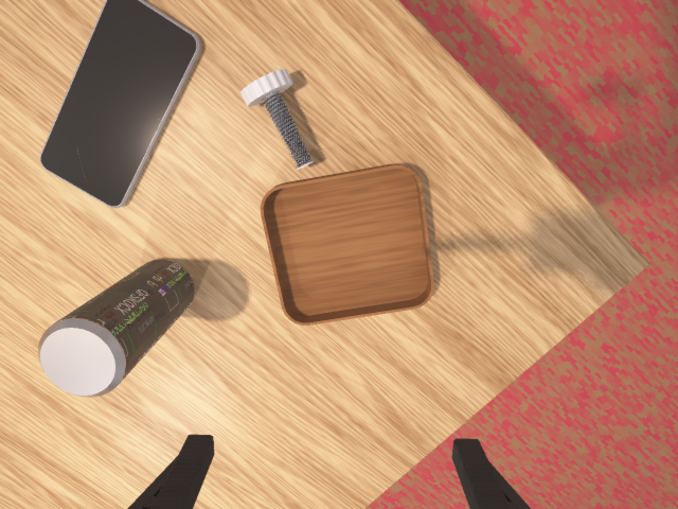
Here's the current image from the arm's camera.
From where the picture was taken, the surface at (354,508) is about 45.5 cm away.
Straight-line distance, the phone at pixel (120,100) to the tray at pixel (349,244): 21.3 cm.
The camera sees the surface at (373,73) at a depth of 34.3 cm.
